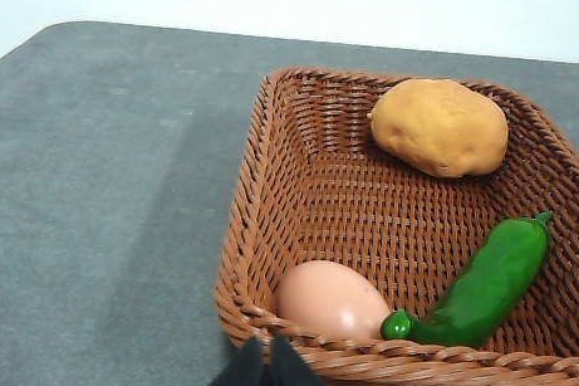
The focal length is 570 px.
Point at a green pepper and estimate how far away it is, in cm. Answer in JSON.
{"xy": [490, 284], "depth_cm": 28.1}
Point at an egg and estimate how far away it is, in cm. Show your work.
Location: (325, 297)
Edge pixels: (279, 282), (384, 317)
Apparent size = √((384 - 279)² + (317 - 282)²) = 111 px
Real size ≈ 5.2 cm
Depth = focal length × real size / apparent size = 570 × 5.2 / 111 = 26.7 cm
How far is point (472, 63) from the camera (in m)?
0.704
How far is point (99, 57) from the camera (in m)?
0.629
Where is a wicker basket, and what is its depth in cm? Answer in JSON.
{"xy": [572, 360], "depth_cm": 20.4}
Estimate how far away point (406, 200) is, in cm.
39.4
